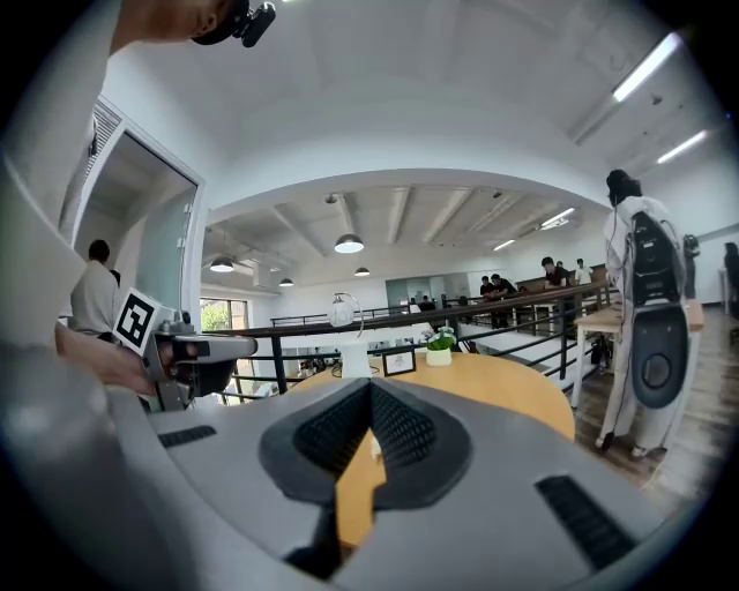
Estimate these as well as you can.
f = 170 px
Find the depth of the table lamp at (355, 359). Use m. 0.398 meters
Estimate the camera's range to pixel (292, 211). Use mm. 3539 millimeters
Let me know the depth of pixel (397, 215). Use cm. 435.7 centimeters
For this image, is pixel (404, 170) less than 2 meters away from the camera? yes
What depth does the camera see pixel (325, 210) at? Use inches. 147.1 inches
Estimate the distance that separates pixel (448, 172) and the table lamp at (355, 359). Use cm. 157.4 centimeters
